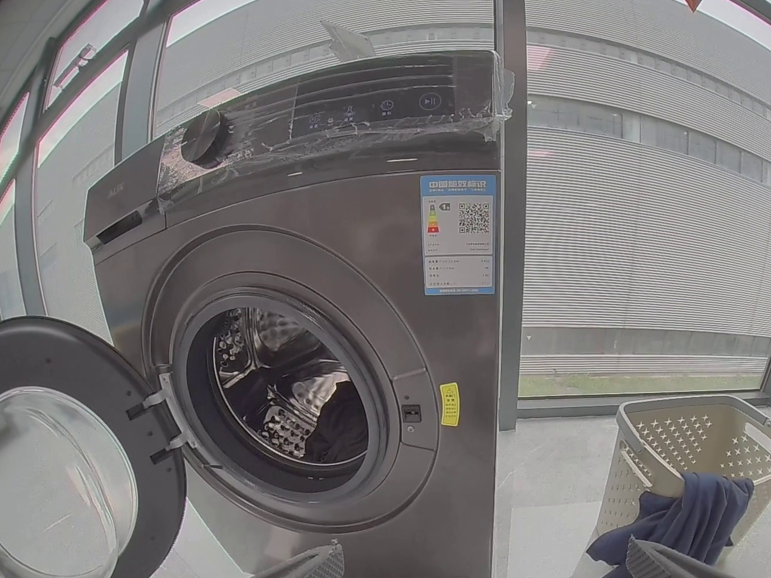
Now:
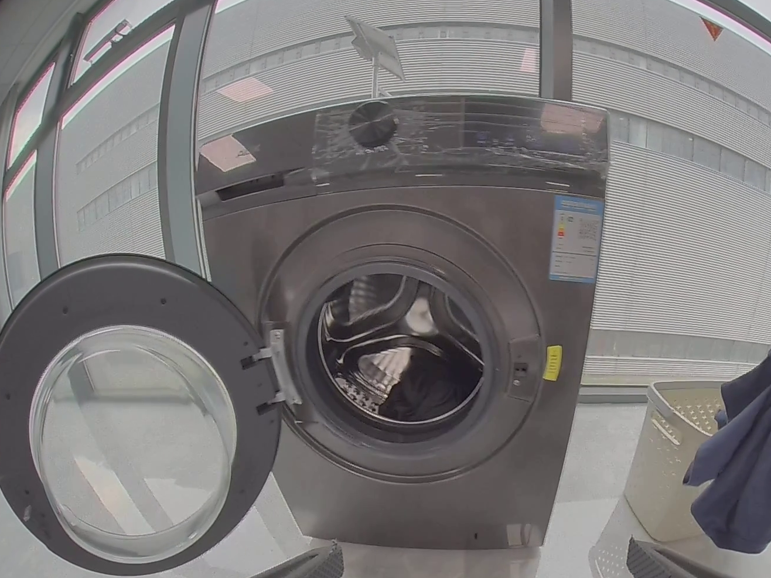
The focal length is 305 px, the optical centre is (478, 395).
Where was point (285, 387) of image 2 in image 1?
[183, 432]
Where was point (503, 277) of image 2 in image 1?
[367, 298]
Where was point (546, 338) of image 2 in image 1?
[435, 374]
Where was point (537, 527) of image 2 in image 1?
[478, 575]
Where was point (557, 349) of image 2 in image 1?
[452, 387]
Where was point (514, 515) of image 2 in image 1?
[446, 565]
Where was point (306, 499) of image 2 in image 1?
[234, 538]
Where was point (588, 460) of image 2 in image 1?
[560, 486]
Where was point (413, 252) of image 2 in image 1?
[263, 279]
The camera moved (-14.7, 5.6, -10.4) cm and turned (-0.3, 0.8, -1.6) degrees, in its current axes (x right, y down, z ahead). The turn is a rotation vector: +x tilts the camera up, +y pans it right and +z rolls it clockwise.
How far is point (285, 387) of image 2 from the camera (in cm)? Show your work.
Match in image 1: (183, 432)
Lens distortion: too large to triangulate
Depth by eye ≈ 46.4 cm
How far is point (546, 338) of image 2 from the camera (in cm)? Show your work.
Match in image 1: (435, 374)
Lens distortion: small
Without the rotation = (435, 374) rotated by (0.3, -0.8, 1.6) degrees = (431, 371)
Parallax in x = 431 − 546 = -115 px
Pixels from centre = 431 − 478 = -47 px
Depth = (focal length × move right − pixels from centre × move ahead) / parallax = (305 × (-14.7) − (-47) × (-10.4)) / (-115) = (-4483.5 − 488.8) / (-115) = -4972.3 / (-115) = 43.2 cm
